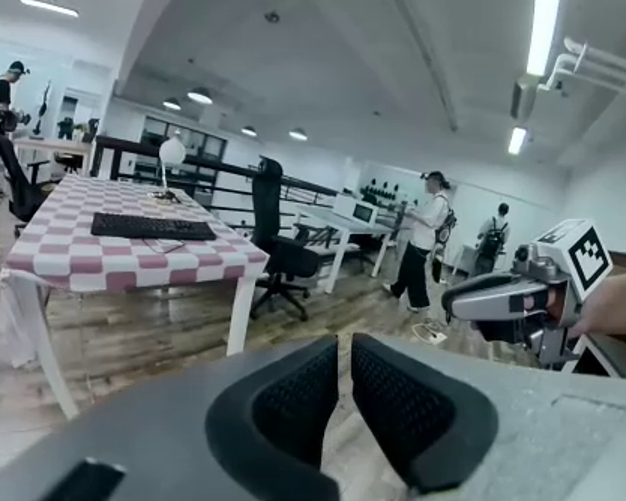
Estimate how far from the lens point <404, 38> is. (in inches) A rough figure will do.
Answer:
89
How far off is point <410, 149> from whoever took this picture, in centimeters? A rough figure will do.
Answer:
539
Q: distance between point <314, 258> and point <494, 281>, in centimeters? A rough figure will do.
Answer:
173
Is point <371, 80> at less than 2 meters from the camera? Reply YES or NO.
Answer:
NO
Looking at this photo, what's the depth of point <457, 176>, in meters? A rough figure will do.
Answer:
4.86
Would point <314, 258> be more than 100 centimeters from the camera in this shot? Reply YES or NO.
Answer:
YES
